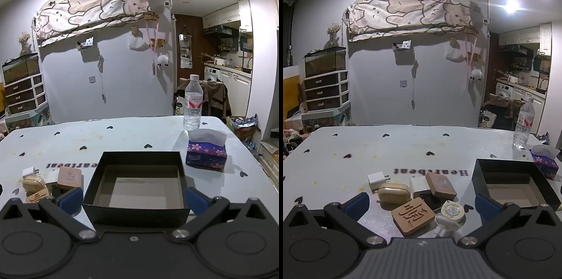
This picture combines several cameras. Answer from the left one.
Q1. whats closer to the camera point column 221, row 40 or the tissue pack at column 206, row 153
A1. the tissue pack at column 206, row 153

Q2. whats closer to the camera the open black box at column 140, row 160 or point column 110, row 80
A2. the open black box at column 140, row 160

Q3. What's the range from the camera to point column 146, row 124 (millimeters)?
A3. 662 mm

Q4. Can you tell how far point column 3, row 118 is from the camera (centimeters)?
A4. 105.0 cm

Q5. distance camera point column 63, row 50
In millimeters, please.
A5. 1029 mm

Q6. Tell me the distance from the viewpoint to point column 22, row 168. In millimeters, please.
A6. 442 mm

